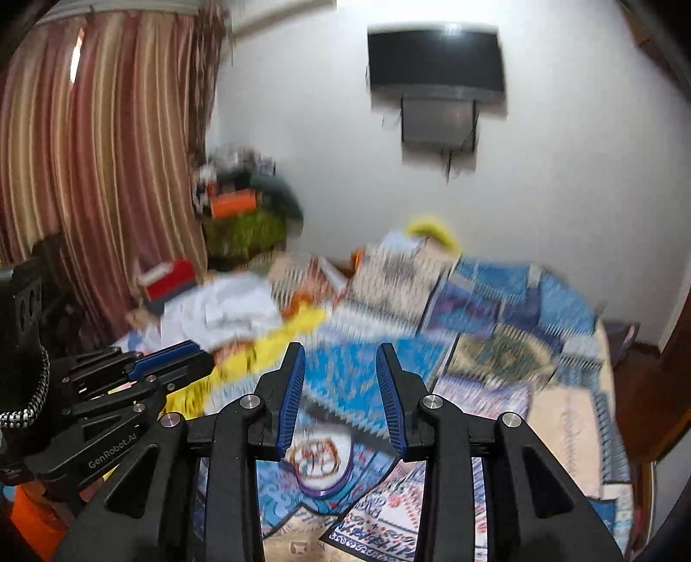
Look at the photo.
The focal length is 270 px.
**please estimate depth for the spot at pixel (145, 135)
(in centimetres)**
123.1

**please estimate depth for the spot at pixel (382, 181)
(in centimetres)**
146.6

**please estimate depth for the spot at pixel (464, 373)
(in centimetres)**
40.2

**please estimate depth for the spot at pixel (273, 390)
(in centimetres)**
8.5

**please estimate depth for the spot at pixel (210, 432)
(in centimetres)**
6.6

